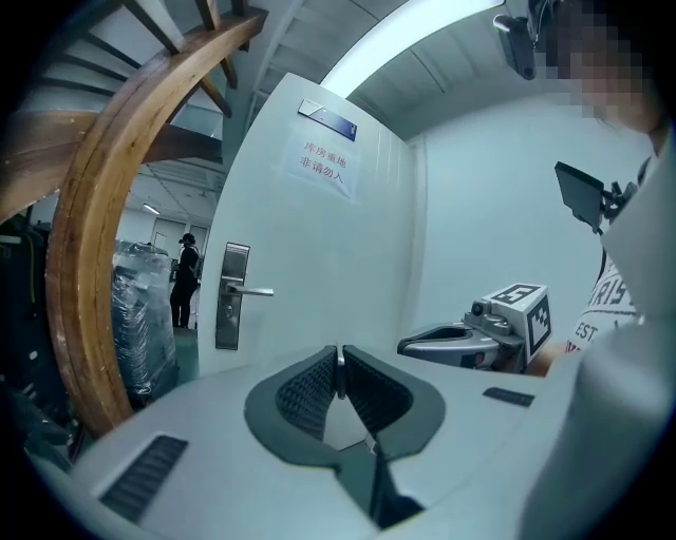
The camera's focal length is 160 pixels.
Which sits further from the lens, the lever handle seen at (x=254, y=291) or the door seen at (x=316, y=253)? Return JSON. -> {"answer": "door"}
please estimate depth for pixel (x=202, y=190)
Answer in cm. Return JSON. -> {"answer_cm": 207.8}
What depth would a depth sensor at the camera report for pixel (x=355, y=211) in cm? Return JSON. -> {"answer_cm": 65.2}
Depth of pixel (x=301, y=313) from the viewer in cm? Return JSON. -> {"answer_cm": 55.4}
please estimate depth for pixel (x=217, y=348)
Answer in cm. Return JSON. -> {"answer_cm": 40.9}
